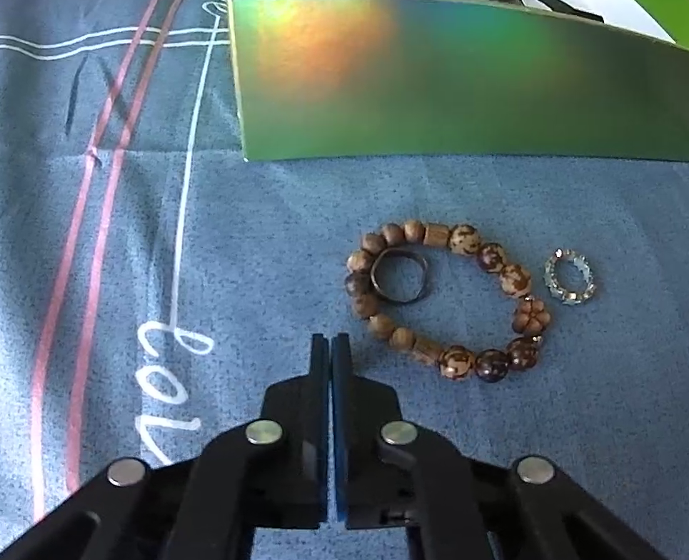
* **estimated 3D distance, the surface at column 126, row 204 to the surface at column 436, row 472:** 6 inches
* **the surface at column 475, row 448 distance from viewpoint:** 5 inches
* **the surface at column 263, row 156 distance from lens:** 6 inches
* **Distance (the surface at column 263, row 156, the surface at column 148, row 211):** 2 inches
* **distance camera to the surface at column 148, row 211:** 6 inches
* **camera range to the surface at column 436, row 472:** 3 inches
